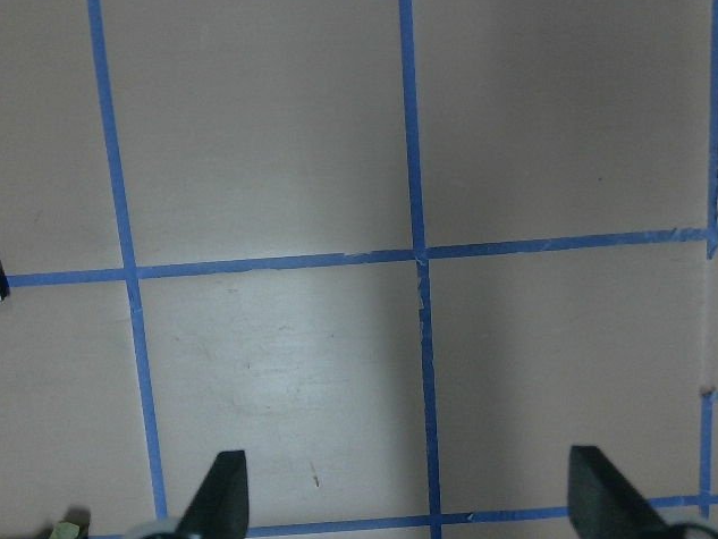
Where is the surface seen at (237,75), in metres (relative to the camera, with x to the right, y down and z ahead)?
(-0.095, -0.153, 0.415)

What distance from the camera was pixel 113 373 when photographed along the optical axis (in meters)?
0.45

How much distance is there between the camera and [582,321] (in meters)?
0.44

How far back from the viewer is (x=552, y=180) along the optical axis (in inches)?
16.77

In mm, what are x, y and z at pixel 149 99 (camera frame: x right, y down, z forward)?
(-166, -135, 417)

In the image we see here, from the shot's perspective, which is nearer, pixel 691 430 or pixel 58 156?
pixel 58 156

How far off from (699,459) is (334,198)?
1.291 ft

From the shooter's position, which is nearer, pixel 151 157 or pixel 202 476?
pixel 151 157

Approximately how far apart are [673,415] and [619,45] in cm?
31.4

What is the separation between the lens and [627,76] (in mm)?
414

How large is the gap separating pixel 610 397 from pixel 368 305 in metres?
0.23

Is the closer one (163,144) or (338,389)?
(163,144)

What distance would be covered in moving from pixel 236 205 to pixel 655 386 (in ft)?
1.27

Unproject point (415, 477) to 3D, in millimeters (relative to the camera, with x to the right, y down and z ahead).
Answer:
(50, 183, 462)

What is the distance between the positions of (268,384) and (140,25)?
305 millimetres

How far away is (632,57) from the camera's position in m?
0.41

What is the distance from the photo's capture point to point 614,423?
0.46 meters

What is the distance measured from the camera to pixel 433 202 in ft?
1.41

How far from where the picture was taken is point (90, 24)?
409 millimetres

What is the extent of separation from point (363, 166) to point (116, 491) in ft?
1.17

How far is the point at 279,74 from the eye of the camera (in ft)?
1.36
